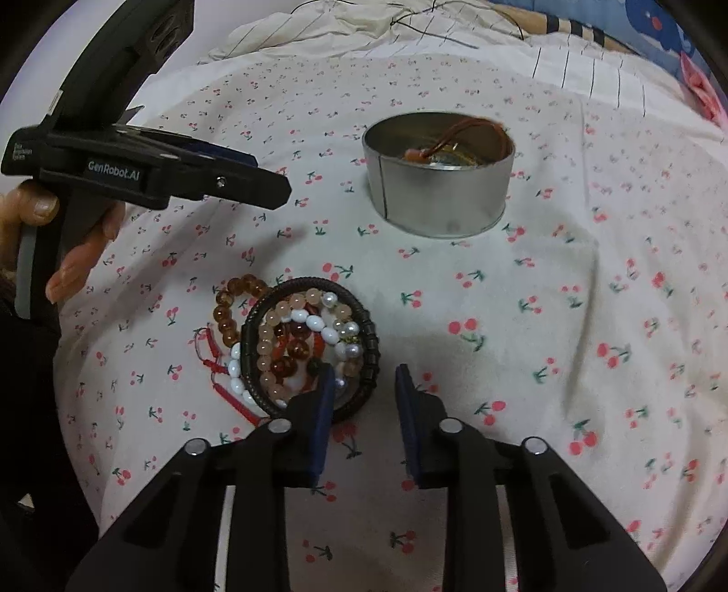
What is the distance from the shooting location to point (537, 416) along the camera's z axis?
0.097 m

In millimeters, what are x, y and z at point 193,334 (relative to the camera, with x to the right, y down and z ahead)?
(-115, 19, 162)

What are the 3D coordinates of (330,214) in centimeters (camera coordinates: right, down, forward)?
(-2.5, -6.3, 18.4)

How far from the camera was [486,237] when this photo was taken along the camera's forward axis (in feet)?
0.504

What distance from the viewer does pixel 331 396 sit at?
0.323ft

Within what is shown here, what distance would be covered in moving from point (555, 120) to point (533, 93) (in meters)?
0.076

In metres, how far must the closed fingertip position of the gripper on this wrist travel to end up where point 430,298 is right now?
0.052

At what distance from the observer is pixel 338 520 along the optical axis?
0.092m

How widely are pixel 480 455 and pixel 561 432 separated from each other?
5.9cm

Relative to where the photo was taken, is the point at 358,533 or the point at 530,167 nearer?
the point at 358,533

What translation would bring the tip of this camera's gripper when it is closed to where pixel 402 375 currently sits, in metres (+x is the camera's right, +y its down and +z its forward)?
(0.014, -0.008, -0.019)

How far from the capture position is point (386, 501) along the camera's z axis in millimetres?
96

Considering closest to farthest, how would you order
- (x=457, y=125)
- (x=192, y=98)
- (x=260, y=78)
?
(x=457, y=125), (x=192, y=98), (x=260, y=78)

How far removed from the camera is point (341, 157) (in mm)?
220

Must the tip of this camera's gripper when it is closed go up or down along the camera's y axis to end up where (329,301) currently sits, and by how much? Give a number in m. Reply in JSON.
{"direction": "up", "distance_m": 0.039}

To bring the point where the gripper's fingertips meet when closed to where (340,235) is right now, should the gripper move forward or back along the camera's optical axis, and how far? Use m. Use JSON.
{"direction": "forward", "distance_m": 0.044}

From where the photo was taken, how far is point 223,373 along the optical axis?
0.144 metres

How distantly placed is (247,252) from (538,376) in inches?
7.78

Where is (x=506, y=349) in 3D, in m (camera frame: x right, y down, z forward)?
(0.065, 0.020, 0.117)

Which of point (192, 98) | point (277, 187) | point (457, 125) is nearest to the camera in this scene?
point (277, 187)

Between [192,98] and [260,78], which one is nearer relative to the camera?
[192,98]

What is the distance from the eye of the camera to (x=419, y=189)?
0.140m

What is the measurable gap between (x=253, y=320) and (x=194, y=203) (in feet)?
0.669

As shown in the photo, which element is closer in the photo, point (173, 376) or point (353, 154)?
point (173, 376)

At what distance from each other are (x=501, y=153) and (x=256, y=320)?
0.184 m

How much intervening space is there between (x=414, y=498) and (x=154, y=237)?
0.329 meters

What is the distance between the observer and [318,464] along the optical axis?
0.225ft
